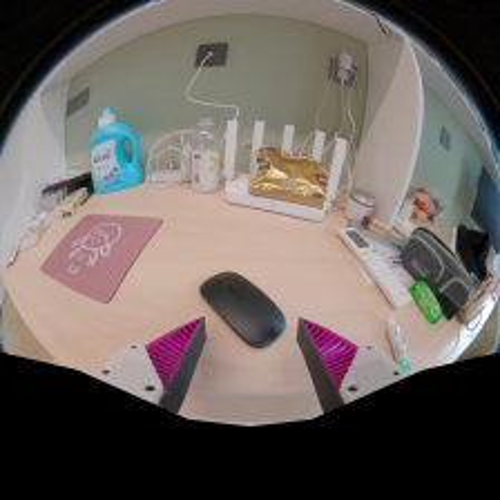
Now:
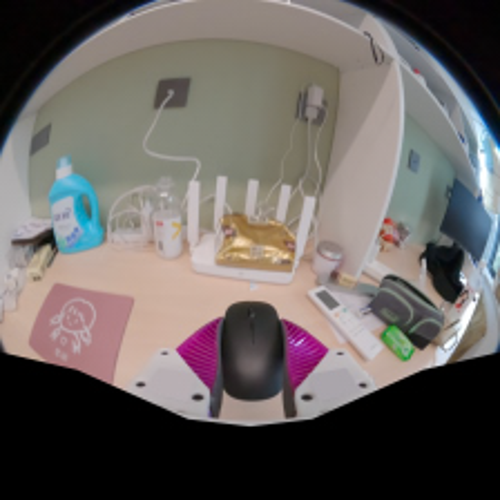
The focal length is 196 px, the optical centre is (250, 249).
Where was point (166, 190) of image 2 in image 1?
[206, 129]
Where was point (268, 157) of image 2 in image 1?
[305, 109]
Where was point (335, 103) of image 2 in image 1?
[365, 71]
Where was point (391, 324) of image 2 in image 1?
[421, 280]
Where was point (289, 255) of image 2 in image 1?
[320, 189]
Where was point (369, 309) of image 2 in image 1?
[399, 259]
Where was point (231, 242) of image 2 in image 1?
[264, 173]
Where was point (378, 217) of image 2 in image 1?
[407, 170]
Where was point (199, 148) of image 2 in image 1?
[239, 98]
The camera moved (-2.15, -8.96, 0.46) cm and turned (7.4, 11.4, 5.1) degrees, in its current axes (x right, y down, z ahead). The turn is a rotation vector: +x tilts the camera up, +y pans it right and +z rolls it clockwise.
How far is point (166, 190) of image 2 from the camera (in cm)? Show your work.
Match in image 1: (206, 129)
Lens distortion: too large to triangulate
Depth by eye ≈ 36.6 cm
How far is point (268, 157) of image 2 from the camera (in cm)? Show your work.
Match in image 1: (305, 109)
Lens distortion: too large to triangulate
Depth by eye ≈ 48.6 cm
